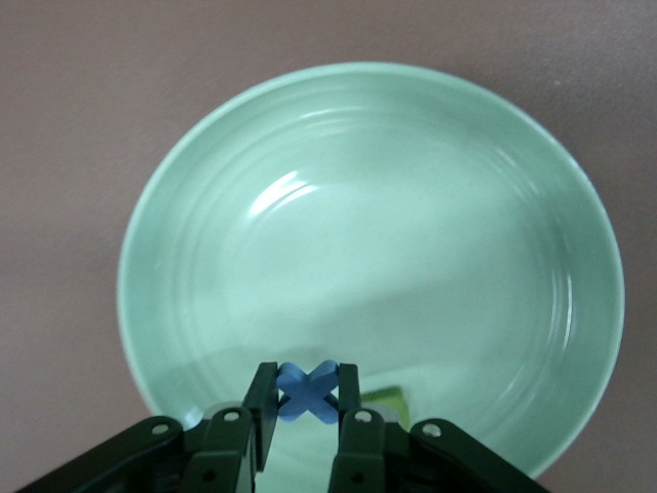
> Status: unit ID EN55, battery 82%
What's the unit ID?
The unit ID is EN55.
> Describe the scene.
A round, pale green plate sits on a plain brownish surface. At the bottom, a black gripper holds a blue X-shaped piece over the plate. A yellow-green object is partly hidden behind the gripper.
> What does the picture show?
It shows a black gripper holding a small blue cross-shaped object above a pale green dish.
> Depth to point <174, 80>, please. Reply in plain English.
From the lens, point <174, 80> is about 167 mm away.
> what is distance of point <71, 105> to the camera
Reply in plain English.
Point <71, 105> has a depth from the camera of 173 mm.
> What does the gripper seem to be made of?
It seems to be made of black plastic, with metal screws or pins.
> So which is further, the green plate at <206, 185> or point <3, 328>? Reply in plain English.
Out of the green plate at <206, 185> and point <3, 328>, the one further from the camera is point <3, 328>.
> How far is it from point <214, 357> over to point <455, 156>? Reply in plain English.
The 3D distance between point <214, 357> and point <455, 156> comes to 142 mm.
